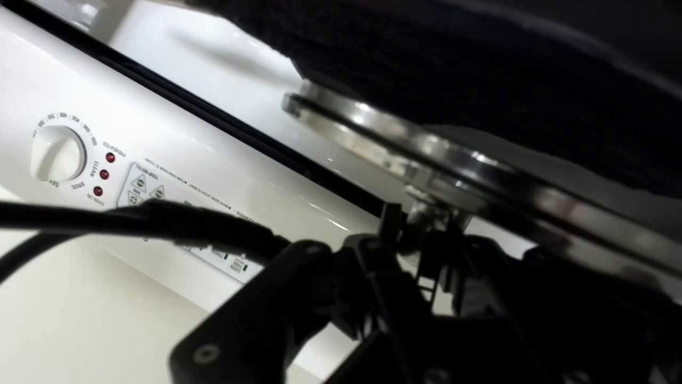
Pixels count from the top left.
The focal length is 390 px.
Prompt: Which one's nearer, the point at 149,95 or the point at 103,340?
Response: the point at 149,95

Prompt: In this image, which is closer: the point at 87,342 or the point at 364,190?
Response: the point at 364,190

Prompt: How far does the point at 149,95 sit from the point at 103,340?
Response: approximately 0.260 m

